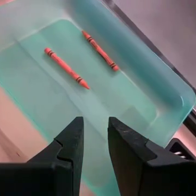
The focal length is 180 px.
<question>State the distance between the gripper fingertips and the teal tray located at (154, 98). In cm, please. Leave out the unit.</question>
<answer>21.3</answer>
